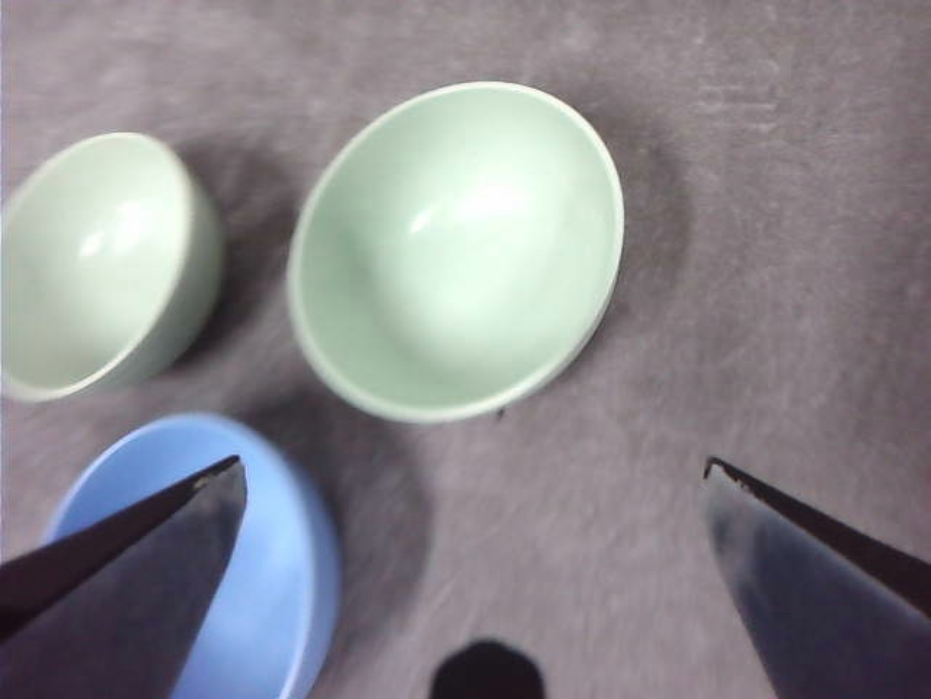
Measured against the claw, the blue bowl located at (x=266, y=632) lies left.
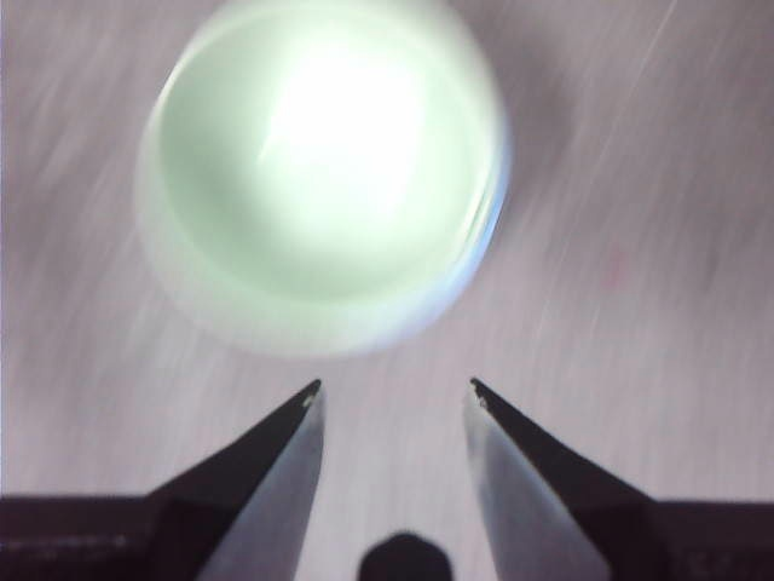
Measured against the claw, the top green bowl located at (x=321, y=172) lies left.
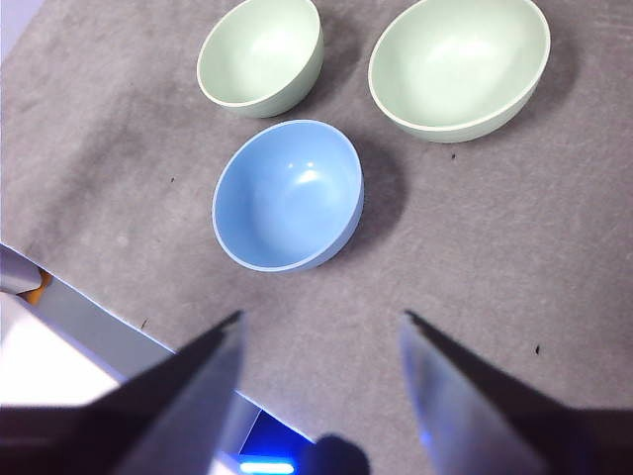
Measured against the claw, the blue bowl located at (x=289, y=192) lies left.
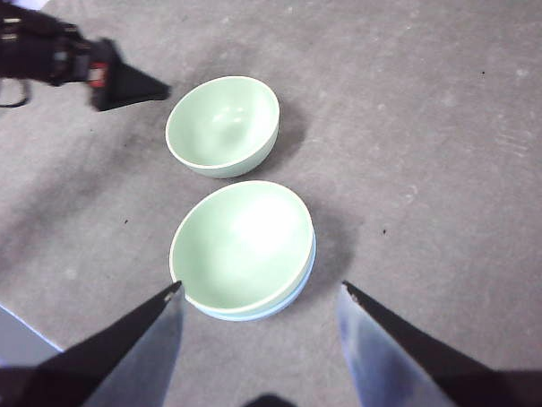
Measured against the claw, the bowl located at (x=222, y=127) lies left.
